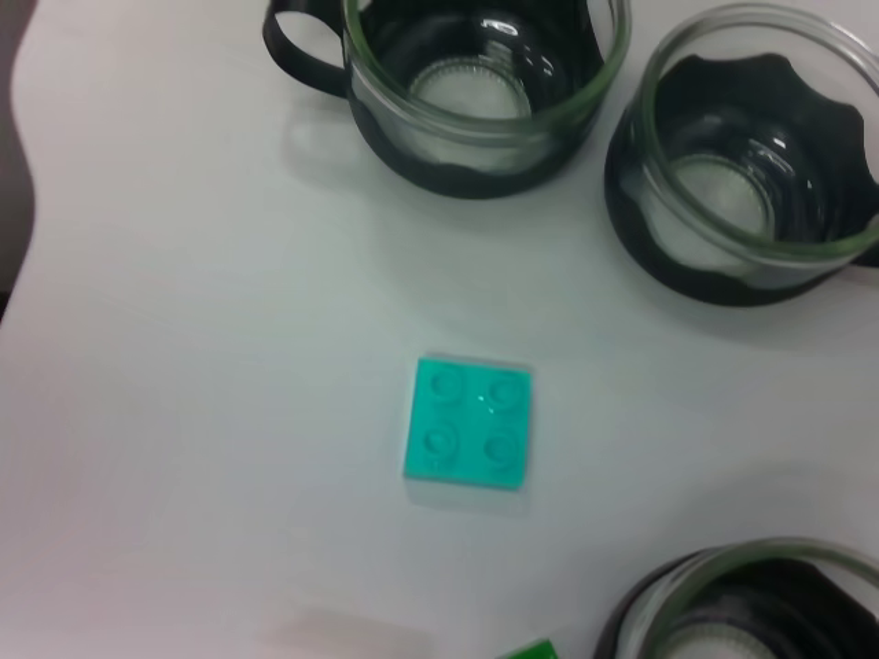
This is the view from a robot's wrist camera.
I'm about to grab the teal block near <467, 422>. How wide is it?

3 centimetres

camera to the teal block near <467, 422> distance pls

22 centimetres

